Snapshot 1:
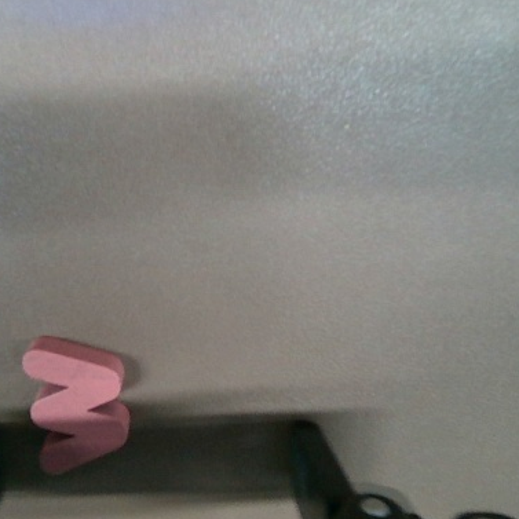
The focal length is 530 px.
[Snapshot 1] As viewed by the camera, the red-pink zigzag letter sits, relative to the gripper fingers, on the left.
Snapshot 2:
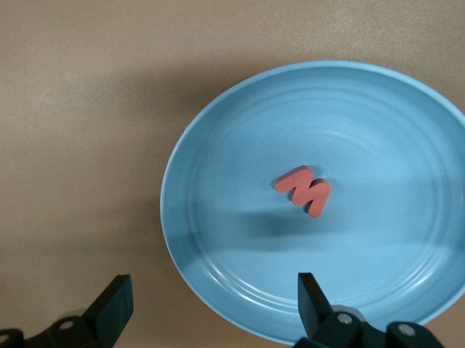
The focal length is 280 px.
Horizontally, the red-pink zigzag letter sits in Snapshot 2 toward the right.
